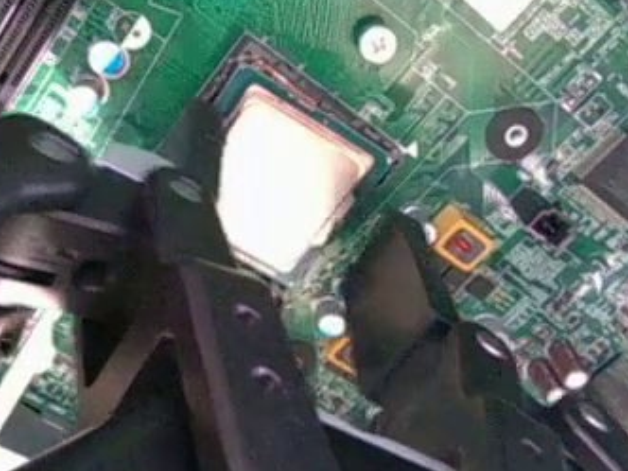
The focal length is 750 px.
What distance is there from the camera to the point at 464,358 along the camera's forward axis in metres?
0.115

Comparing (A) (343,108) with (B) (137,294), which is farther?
(A) (343,108)

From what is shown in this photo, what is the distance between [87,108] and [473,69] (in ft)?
0.256

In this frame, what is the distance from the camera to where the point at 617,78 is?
0.159 m

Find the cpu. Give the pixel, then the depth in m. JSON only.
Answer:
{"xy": [292, 173], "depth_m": 0.153}

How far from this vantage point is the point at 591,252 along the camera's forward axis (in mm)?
180

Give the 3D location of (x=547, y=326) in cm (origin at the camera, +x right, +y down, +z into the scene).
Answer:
(5.7, 2.2, 19.0)

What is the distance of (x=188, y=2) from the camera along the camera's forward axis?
140 millimetres

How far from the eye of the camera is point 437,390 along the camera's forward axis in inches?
4.58

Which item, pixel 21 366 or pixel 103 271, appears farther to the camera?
pixel 21 366

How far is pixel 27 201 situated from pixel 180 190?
2.4 centimetres

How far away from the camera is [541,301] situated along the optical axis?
0.609 feet

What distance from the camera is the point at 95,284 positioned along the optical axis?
10.7 centimetres

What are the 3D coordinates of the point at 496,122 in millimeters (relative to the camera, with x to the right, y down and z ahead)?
(38, -24, 160)

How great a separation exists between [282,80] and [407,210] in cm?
4.2

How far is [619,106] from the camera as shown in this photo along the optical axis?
162 mm

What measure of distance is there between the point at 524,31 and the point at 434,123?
0.081 ft
